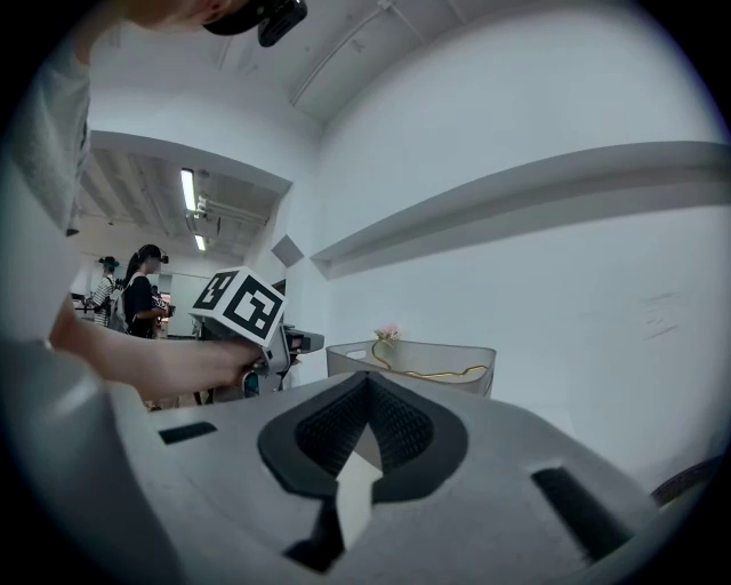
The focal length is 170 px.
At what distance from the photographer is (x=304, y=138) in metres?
1.328

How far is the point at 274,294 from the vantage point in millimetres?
175

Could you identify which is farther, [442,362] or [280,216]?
[280,216]

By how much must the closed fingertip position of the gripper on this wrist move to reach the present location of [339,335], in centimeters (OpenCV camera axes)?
(-17.0, 25.3, 98.3)

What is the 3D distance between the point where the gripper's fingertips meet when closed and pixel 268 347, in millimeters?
108

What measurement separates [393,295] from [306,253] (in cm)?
72.9

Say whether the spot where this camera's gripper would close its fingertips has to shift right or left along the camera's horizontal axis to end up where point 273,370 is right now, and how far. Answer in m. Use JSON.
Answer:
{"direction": "left", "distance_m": 0.094}

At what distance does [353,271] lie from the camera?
1052mm

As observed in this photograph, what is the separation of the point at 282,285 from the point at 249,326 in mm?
2087

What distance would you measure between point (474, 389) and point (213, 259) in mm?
7351

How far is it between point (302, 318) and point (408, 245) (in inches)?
32.09

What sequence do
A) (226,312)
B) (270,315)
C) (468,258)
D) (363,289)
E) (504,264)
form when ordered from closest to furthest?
1. (226,312)
2. (270,315)
3. (504,264)
4. (468,258)
5. (363,289)

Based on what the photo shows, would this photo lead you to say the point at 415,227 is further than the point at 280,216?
No

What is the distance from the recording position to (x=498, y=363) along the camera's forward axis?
46.2cm

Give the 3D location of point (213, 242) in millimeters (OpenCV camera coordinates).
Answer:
(-4844, -1434, 4262)

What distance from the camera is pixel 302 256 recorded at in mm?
1200

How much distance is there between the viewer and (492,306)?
504 mm

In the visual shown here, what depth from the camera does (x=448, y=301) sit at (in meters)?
0.622

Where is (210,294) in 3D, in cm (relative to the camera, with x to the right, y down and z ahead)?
(-15.6, 0.6, 13.8)

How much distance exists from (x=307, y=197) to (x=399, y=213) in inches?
36.96

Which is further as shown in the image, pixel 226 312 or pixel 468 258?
pixel 468 258

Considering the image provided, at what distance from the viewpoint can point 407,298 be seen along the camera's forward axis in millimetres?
759

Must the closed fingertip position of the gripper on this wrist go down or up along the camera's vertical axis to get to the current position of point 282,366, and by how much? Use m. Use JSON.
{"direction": "down", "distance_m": 0.033}

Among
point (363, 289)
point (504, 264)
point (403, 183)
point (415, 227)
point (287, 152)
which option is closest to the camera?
point (504, 264)

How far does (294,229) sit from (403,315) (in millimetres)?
952

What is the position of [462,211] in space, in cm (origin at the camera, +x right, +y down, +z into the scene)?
(37.7, -30.4, 60.1)

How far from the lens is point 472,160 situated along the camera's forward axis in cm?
43.4
